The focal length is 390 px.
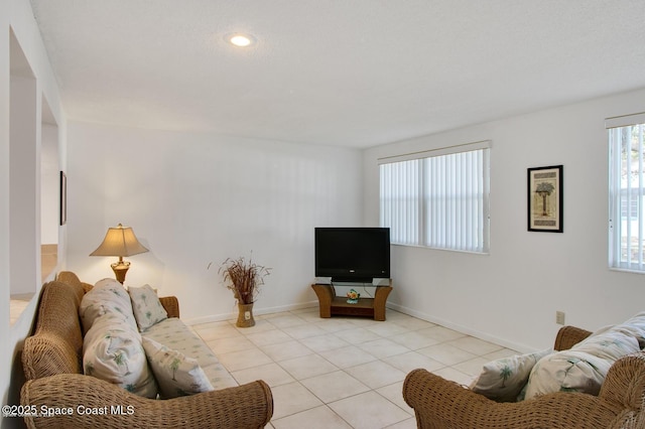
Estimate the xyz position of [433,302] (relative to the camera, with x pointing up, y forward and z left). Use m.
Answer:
(-1.09, 4.87, -1.38)

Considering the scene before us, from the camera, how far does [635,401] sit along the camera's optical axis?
3.84ft

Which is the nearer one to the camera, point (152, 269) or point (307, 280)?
point (152, 269)

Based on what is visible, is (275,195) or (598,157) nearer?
(598,157)

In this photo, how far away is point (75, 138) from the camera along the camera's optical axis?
420cm

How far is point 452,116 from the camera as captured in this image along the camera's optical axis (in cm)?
393

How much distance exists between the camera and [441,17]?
1.91 meters

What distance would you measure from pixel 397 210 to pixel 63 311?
13.9 ft

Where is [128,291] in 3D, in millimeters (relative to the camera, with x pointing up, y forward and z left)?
(-635, 3250, 1598)

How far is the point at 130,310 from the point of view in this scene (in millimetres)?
2875

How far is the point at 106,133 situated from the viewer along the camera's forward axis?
4.34m

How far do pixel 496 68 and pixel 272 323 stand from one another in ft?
12.0

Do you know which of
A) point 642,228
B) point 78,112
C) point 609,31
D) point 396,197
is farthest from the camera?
point 396,197

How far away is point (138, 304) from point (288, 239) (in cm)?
251

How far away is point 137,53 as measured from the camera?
2391 mm

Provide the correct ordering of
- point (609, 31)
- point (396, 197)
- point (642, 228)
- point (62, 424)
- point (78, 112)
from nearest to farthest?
point (62, 424) < point (609, 31) < point (642, 228) < point (78, 112) < point (396, 197)

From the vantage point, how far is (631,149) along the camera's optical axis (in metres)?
3.12

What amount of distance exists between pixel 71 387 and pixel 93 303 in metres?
1.06

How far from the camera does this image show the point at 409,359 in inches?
146

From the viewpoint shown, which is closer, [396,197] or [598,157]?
[598,157]

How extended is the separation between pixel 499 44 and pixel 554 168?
185 centimetres

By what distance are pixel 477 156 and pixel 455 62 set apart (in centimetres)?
206

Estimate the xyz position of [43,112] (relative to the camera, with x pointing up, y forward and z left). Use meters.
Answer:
(0.68, 2.61, 1.84)
